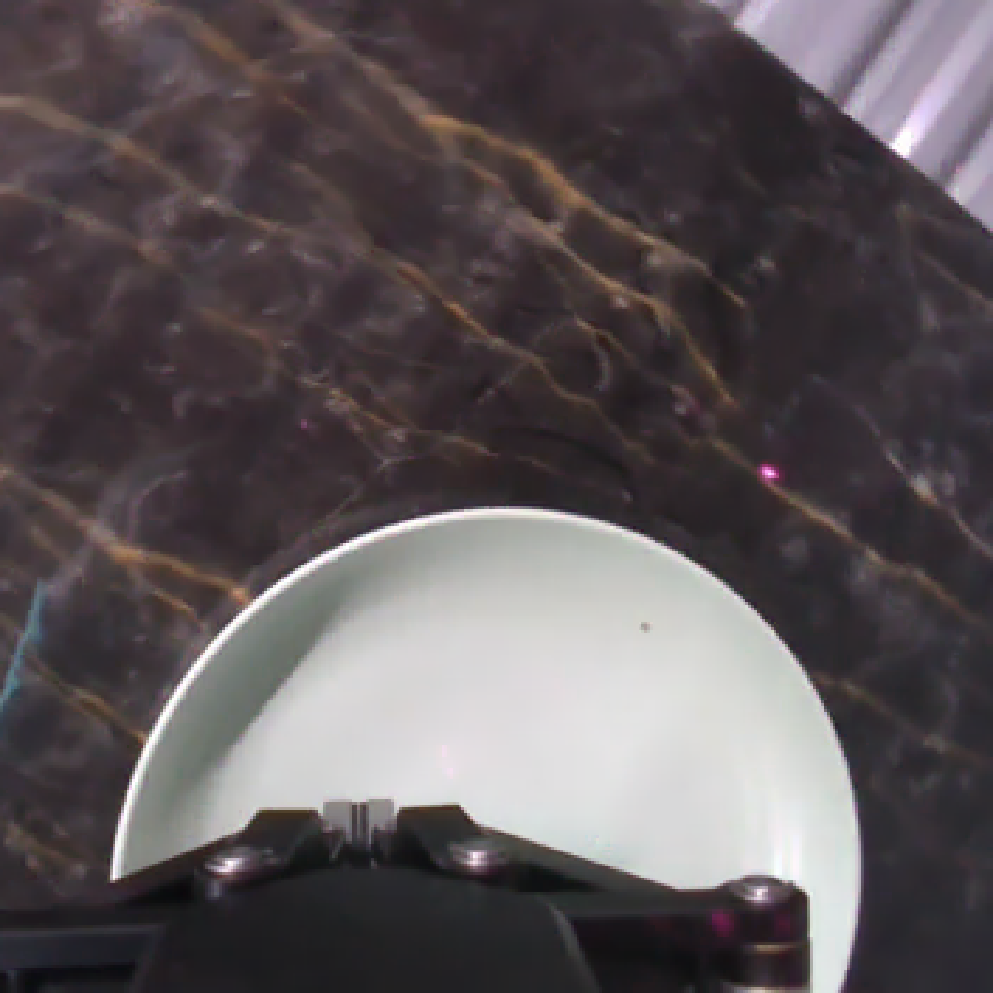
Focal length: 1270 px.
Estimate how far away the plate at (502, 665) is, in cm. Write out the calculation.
Physical size ~ 17.5 cm
Edges: (192, 671), (847, 777)
Apparent size = sqrt((847 - 192)**2 + (777 - 671)**2) = 664 px
Depth = focal length * physical size / apparent size = 1270 * 17.5 / 664 = 33.5 cm
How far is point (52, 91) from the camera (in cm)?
33.3
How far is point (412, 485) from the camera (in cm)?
35.0
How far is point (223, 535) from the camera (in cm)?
34.4
